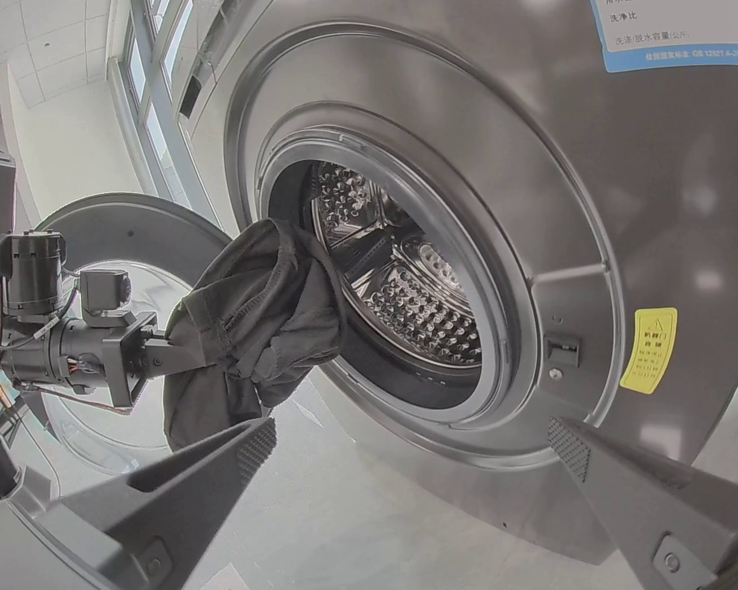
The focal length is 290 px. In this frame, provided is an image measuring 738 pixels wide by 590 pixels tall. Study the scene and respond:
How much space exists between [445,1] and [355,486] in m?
0.74

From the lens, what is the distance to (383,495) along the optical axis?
0.55 meters

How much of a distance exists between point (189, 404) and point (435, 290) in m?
0.39

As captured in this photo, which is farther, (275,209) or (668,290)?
(275,209)

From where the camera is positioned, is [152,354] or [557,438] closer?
[557,438]

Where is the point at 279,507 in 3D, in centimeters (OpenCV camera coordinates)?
(-21.9, 48.8, 59.2)

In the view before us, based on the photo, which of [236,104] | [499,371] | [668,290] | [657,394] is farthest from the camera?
[236,104]

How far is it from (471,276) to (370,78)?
0.412 ft

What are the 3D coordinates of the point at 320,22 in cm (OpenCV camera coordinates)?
(-3.3, -15.2, 12.5)

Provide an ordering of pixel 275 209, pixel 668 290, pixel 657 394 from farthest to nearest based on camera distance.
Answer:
pixel 275 209 > pixel 657 394 > pixel 668 290

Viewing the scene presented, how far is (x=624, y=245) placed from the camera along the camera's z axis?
3.46 inches

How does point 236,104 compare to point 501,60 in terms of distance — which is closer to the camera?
point 501,60

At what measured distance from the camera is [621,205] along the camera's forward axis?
81 millimetres

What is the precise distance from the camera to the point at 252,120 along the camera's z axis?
24.3 cm

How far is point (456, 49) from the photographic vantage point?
0.302ft

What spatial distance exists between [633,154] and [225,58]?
1.012ft

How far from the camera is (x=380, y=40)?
113 millimetres

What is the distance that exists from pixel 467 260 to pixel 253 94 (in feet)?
0.76

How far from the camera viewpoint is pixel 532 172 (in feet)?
0.34

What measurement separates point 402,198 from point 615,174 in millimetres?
111

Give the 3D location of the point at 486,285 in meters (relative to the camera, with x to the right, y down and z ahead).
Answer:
(0.066, -0.005, 0.157)

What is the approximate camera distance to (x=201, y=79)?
0.25 m

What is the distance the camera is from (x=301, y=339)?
0.23 metres
